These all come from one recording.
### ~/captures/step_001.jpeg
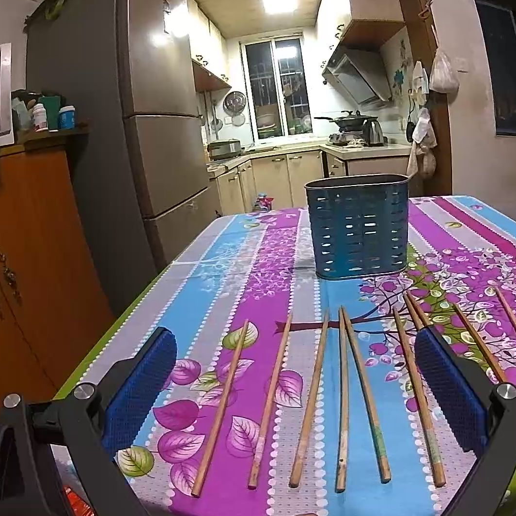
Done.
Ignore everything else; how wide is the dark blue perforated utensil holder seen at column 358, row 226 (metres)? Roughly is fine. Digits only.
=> 0.14
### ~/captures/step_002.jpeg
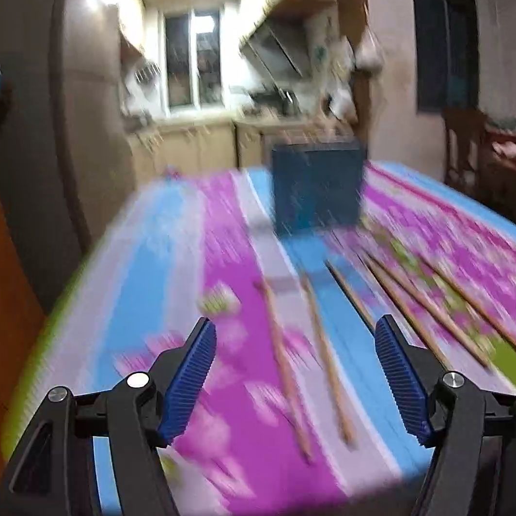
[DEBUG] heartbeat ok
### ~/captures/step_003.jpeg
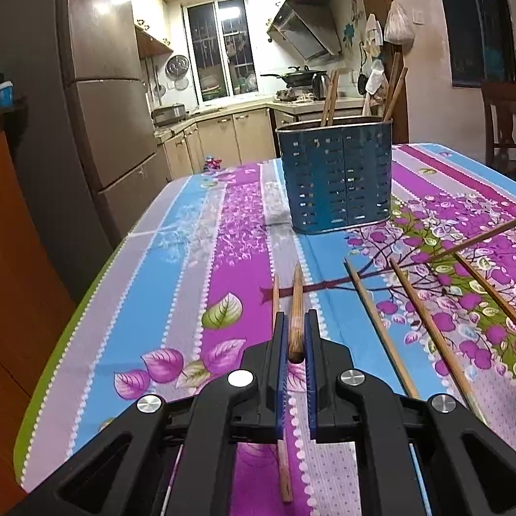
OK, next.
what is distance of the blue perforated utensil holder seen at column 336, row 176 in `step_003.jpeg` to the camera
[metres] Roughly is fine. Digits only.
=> 0.37
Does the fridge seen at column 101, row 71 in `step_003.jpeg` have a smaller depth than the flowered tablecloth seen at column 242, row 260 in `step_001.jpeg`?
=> no
